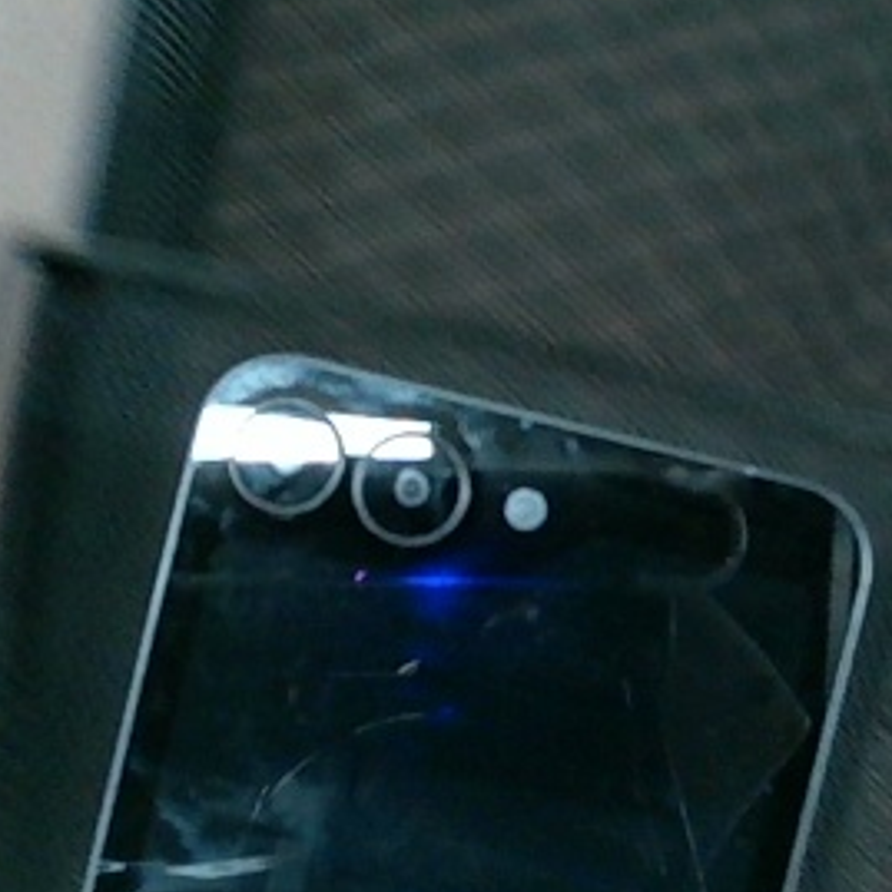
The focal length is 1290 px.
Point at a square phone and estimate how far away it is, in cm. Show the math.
Position in the image: (482, 711)
Opposite edges: (126, 719), (790, 882)
Size in the image = sqrt((790 - 126)**2 + (882 - 719)**2) = 684 px
Actual size ~ 7.4 cm
Distance from the camera = focal length * actual size / size in the image = 1290 * 7.4 / 684 = 14.0 cm
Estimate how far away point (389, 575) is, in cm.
13.7
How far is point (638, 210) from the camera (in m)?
0.378
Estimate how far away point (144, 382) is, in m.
0.251
